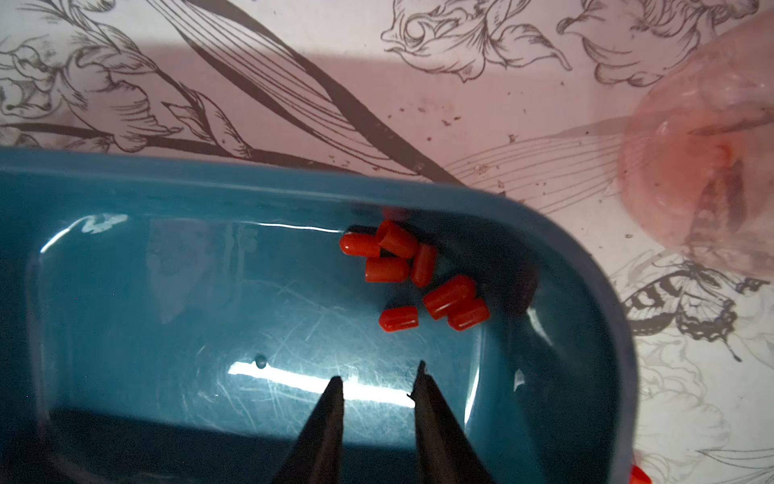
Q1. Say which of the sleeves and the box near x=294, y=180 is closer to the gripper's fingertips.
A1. The sleeves.

